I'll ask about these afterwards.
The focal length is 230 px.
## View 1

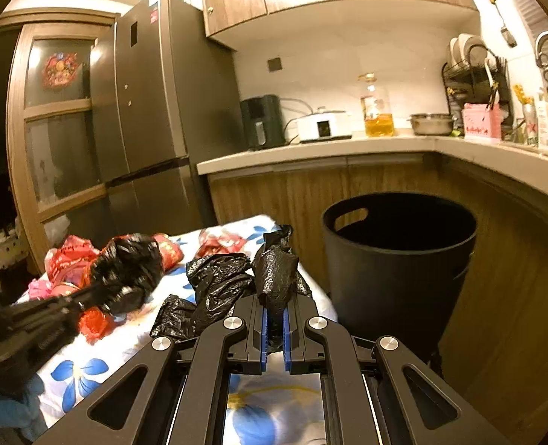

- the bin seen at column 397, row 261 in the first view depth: 19 cm
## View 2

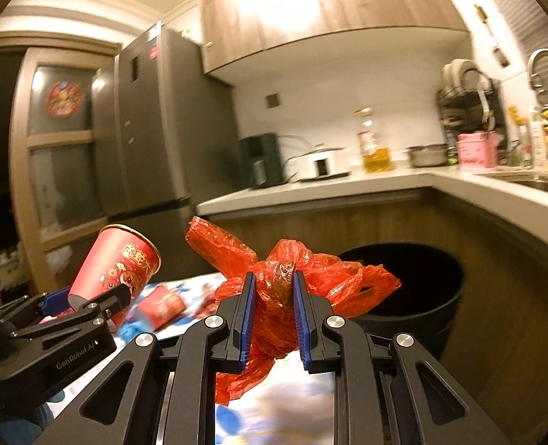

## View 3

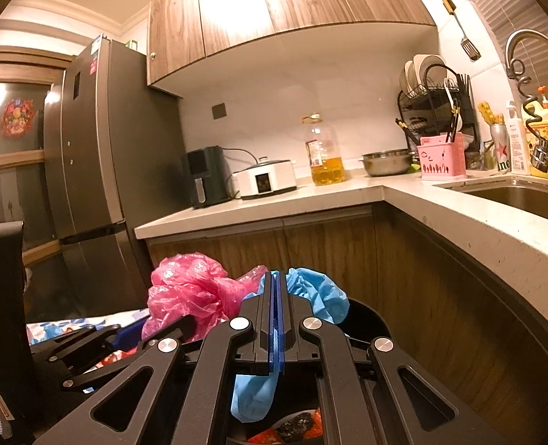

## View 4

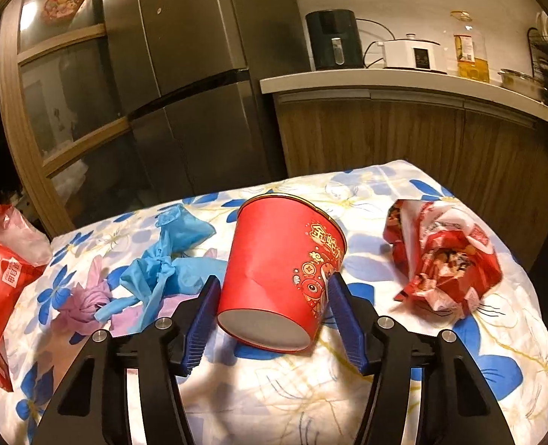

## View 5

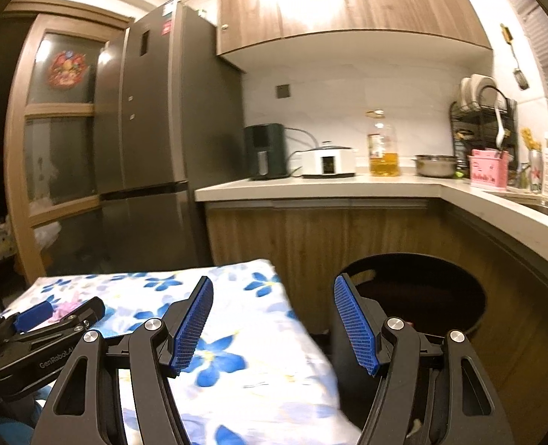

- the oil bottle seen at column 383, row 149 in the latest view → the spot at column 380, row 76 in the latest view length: 53 cm
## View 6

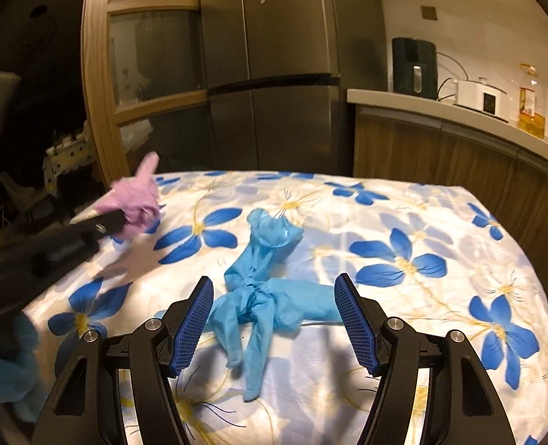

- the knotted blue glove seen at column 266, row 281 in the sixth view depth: 17 cm
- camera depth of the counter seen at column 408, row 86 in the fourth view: 46 cm
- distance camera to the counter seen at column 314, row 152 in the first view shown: 80 cm
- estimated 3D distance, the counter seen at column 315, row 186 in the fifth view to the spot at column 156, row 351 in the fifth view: 78 cm
